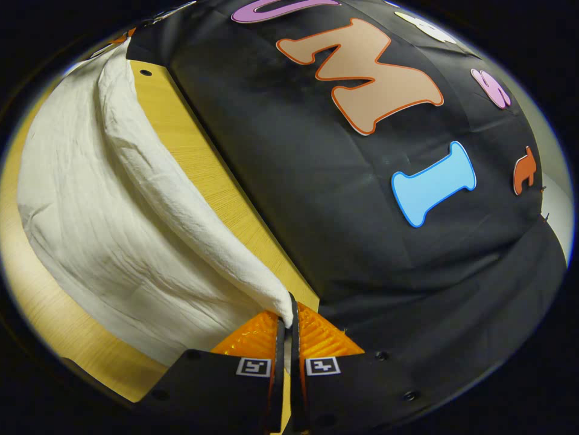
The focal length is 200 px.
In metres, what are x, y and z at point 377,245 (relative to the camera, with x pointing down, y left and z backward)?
(0.084, -0.237, -0.479)

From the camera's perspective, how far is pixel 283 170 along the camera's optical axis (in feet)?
1.508

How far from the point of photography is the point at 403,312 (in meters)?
0.582

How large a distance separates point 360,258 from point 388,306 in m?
0.298

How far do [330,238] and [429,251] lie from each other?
325mm

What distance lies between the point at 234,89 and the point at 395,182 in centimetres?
51.3

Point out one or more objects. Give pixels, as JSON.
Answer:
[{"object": "trousers", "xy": [99, 224]}]

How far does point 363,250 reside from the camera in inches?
19.36

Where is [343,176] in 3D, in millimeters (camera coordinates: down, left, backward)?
(-109, -127, -435)

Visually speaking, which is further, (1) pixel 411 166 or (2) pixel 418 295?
(2) pixel 418 295

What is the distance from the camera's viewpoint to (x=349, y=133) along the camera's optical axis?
1.305ft

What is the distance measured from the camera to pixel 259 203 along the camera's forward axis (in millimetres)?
528

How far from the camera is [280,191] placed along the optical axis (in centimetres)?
48.2

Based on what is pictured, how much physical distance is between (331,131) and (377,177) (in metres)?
0.165

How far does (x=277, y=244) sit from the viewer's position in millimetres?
567

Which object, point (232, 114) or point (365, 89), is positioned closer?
point (365, 89)

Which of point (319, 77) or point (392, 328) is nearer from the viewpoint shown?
point (319, 77)

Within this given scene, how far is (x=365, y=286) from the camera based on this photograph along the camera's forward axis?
1.805 ft
